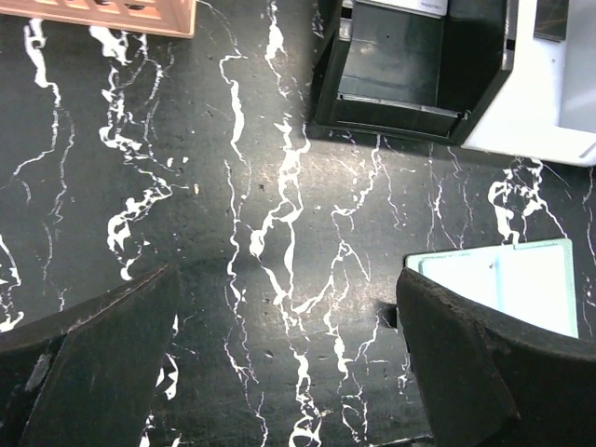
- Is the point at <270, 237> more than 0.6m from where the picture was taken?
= No.
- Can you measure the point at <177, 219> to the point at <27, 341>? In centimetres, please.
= 21.9
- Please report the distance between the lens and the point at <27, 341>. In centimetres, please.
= 6.9
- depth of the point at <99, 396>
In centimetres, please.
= 8.7
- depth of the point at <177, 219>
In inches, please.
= 11.2
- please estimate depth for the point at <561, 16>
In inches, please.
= 12.8
